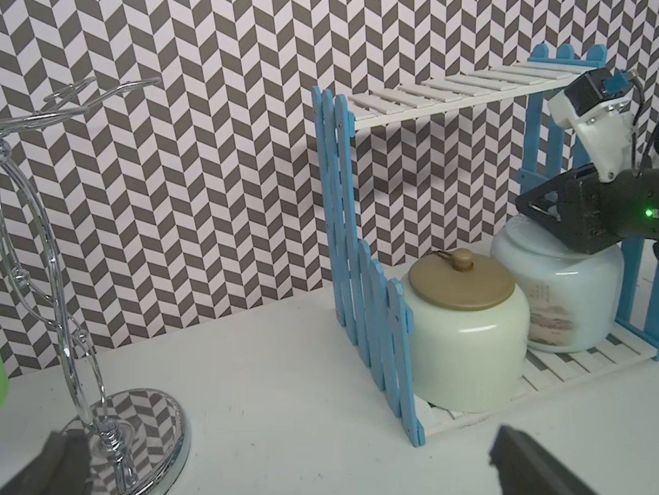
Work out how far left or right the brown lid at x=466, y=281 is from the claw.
Right: 18.8 cm

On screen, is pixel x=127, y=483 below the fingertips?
Yes

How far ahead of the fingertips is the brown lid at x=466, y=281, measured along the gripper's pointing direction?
26.9 cm

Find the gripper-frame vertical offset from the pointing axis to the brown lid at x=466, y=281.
Down: 15.7 cm

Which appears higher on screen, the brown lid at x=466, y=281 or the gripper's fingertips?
The brown lid at x=466, y=281

